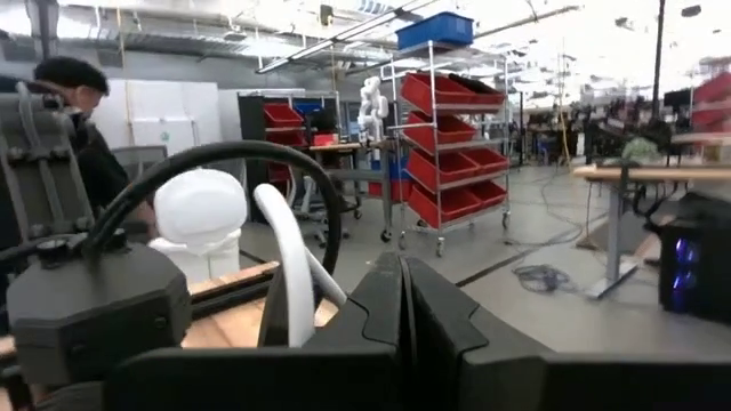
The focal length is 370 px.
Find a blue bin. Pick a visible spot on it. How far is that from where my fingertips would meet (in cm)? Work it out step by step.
Where the fingertips would meet: at (403, 270), depth ≈ 10.9 cm
Blue bin: at (446, 27), depth ≈ 281.7 cm
Forward = object depth − fingertip depth = 281.7 − 10.9 = 270.8 cm
Right of the fingertips ≈ 59.5 cm
Down from the fingertips ≈ -139.9 cm
Total distance = √(forward² + right² + down²) = √(270.8² + 59.5² + (-139.9)²) = 310.6 cm
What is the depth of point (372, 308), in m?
0.071
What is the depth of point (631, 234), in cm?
249.8
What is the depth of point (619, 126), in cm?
217.9
